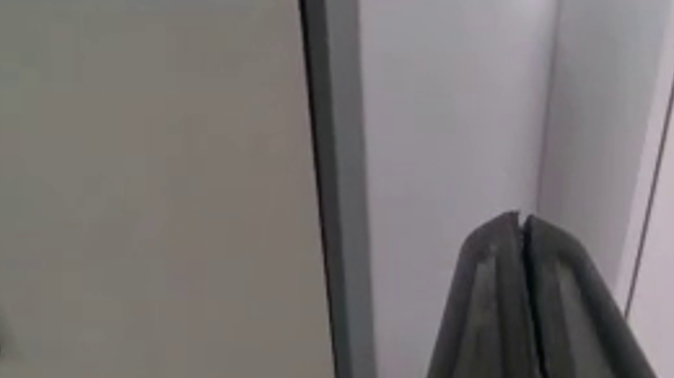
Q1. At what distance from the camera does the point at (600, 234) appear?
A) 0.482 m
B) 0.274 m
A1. A)

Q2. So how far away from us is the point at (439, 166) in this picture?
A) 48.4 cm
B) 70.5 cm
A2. B)

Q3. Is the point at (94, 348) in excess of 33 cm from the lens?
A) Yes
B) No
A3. A)

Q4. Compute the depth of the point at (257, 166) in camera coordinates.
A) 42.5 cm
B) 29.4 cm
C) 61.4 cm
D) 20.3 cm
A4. A)

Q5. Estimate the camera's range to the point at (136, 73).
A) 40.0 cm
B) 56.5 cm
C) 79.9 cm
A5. A)

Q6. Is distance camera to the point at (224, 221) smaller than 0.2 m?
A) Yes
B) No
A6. B)

